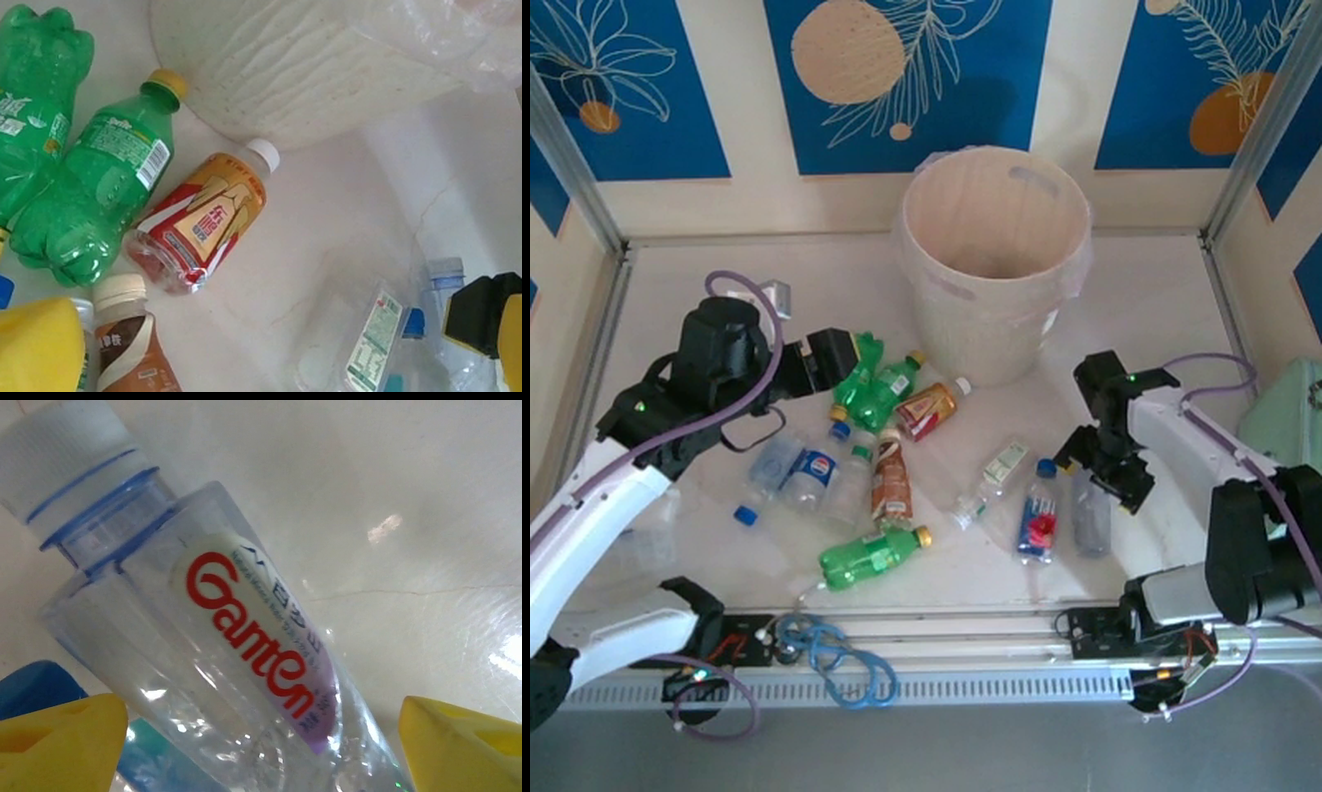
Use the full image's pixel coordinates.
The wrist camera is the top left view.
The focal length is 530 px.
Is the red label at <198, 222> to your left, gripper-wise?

Yes

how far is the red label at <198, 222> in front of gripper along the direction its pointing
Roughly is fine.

Roughly 0.21 metres ahead of the tips.

